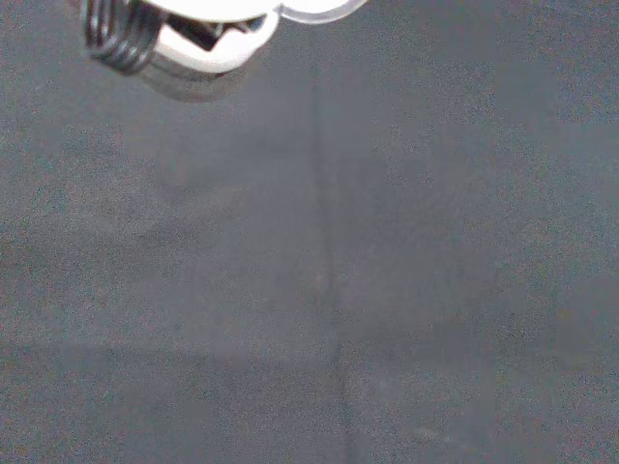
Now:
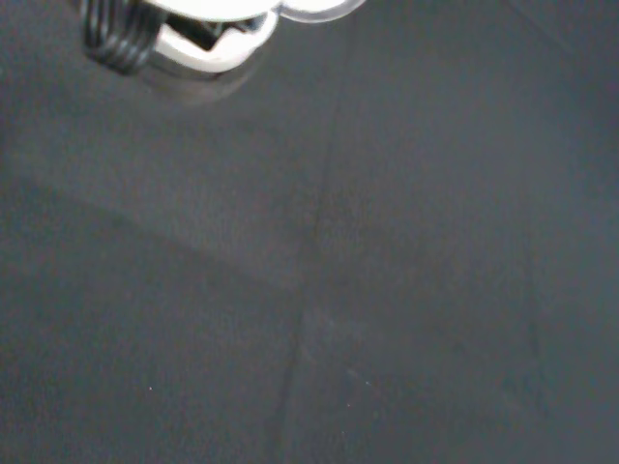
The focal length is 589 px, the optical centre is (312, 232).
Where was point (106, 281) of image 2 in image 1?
[112, 420]
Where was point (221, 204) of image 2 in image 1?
[219, 298]
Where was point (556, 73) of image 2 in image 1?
[558, 40]
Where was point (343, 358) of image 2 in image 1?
[408, 418]
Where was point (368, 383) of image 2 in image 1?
[448, 438]
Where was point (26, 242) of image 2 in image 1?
[19, 407]
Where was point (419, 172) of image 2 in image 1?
[433, 191]
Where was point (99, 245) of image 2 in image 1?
[95, 385]
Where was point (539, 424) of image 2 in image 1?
out of view
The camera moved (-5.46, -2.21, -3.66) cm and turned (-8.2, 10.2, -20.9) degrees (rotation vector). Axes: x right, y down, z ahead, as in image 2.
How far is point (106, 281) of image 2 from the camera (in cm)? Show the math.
In image 1: (112, 420)
Lens distortion: small
Without the rotation = (112, 420) rotated by (8.2, -10.2, 20.9) degrees = (-48, 237)
Shift in x = -48 - 106 = -154 px
Pixels from centre = -48 - 312 = -360 px
Depth = (focal length × move right - pixels from centre × move ahead) / shift = (589 × (-5.46) - (-360) × (-3.66)) / (-154) = (-3215.94 - 1317.6) / (-154) = -4533.54 / (-154) = 29.4 cm
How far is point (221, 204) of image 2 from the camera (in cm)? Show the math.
In image 1: (219, 298)
Lens distortion: small
Without the rotation = (219, 298) rotated by (8.2, -10.2, 20.9) degrees = (107, 157)
Shift in x = 107 - 221 = -114 px
Pixels from centre = 107 - 312 = -205 px
Depth = (focal length × move right - pixels from centre × move ahead) / shift = (589 × (-5.46) - (-205) × (-3.66)) / (-114) = (-3215.94 - 750.3) / (-114) = -3966.24 / (-114) = 34.8 cm
